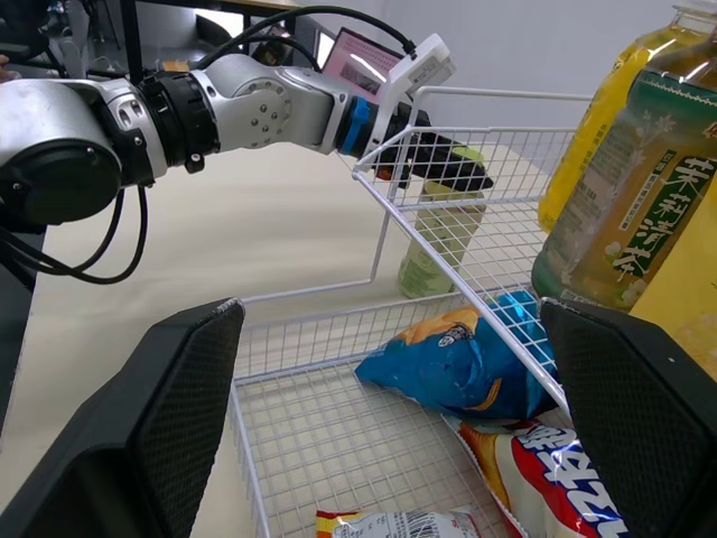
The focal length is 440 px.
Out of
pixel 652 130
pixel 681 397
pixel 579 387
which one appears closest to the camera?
pixel 681 397

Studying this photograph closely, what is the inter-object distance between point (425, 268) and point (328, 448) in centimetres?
17.7

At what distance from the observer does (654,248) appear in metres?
0.18

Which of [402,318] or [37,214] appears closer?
[37,214]

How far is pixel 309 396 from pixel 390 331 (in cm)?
9.7

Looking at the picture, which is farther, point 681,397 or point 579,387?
point 579,387

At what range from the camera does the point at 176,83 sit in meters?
0.29

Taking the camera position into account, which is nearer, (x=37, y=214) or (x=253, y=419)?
(x=37, y=214)

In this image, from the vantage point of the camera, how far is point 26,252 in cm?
27.2

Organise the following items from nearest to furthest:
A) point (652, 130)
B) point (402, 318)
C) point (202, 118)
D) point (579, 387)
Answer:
point (579, 387), point (652, 130), point (202, 118), point (402, 318)

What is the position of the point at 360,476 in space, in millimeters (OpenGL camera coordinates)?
(0, -131, -278)

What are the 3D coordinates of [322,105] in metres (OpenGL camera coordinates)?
(-0.030, 0.126, -0.337)

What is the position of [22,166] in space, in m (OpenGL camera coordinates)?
(-0.175, 0.054, -0.225)

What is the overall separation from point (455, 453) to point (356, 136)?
24.7cm

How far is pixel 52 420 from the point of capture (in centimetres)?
28.1

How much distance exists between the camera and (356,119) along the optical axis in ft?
1.12

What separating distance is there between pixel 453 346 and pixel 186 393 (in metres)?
0.19

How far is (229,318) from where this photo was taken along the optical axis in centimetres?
9.0

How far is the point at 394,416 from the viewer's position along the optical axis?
0.32m

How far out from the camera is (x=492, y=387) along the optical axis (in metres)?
0.25

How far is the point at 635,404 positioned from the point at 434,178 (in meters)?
0.30

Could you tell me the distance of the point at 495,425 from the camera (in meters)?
0.28

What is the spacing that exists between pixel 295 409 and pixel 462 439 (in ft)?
0.39
